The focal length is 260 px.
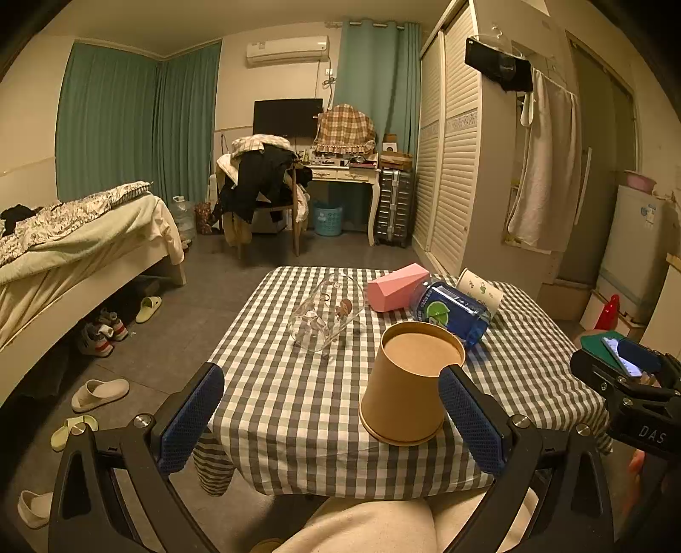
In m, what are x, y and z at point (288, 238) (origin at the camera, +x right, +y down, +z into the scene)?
(-0.394, -0.496, 2.384)

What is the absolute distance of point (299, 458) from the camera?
204 millimetres

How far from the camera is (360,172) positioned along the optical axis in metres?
2.061

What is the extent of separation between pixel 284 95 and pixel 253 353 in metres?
2.788

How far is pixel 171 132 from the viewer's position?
7.829 ft

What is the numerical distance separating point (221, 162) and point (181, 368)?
1.337 m

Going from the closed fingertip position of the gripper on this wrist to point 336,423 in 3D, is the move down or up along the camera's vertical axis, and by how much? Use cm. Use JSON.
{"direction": "down", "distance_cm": 8.8}

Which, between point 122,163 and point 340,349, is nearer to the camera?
point 340,349

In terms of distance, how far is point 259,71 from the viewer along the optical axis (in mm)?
1990

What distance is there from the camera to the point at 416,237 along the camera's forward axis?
225.9cm

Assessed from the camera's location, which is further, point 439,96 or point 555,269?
point 439,96

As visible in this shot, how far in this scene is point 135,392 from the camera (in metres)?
0.730

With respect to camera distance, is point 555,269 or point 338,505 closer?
point 338,505

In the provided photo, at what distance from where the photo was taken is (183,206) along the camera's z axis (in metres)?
2.189

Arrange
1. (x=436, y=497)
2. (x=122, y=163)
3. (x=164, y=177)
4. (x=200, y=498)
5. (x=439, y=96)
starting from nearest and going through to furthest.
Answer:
(x=436, y=497) → (x=200, y=498) → (x=439, y=96) → (x=122, y=163) → (x=164, y=177)

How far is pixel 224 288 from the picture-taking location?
59.07 inches

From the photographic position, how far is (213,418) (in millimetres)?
216

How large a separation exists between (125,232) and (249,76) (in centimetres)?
236.0

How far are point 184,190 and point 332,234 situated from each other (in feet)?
6.520

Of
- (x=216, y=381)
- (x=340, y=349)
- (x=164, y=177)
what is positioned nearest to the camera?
(x=216, y=381)

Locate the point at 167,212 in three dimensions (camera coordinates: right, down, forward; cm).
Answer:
(-93.6, -45.8, 124.3)

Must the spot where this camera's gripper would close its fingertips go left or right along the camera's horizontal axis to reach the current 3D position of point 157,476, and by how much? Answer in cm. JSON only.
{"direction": "left", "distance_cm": 4.2}

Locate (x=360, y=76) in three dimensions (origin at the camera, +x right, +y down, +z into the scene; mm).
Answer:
(289, -2143, 1950)

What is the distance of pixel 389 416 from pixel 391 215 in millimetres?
2185

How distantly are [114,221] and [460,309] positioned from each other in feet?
4.138

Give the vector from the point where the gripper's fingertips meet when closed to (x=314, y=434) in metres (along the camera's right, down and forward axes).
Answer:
(-0.015, 0.094, 0.081)

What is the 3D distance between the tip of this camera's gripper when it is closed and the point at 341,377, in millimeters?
160
